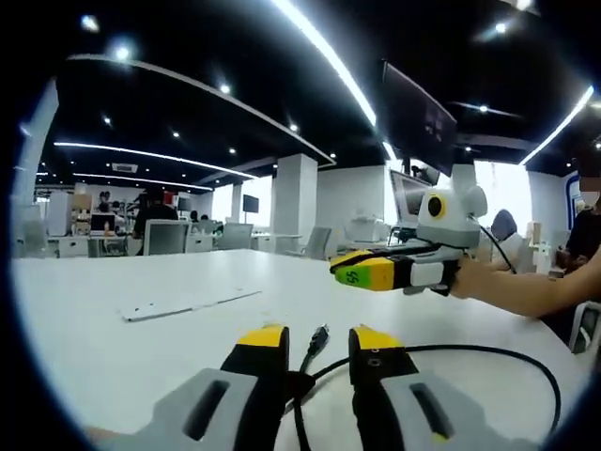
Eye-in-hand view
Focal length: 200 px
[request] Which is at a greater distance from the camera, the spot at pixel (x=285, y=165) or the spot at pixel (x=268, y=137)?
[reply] the spot at pixel (x=285, y=165)
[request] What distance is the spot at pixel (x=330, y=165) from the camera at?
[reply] roughly 4.97 meters
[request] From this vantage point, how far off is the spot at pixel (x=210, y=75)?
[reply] roughly 1.74 meters
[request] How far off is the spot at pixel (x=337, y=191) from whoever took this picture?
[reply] roughly 4.91 meters
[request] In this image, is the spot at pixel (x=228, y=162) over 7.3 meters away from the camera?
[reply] no
